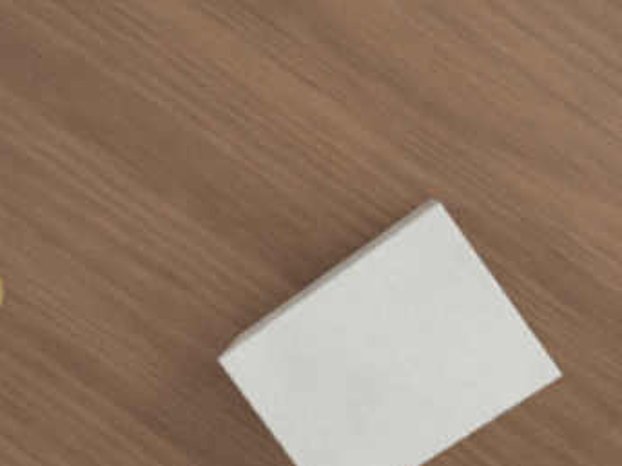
| the box seen at [387, 359] range from camera | 10.6 in |
| point [476, 459] distance to camera | 12.2 in |
| sensor-to-point [102, 142] distance | 12.4 in |
| point [0, 238] to the box seen at [387, 359] straight line | 6.7 in |
| lens-to-point [367, 396] distance | 10.7 in |
| point [262, 93] observed depth | 12.1 in |
| point [367, 396] / point [102, 142] distance | 5.8 in |
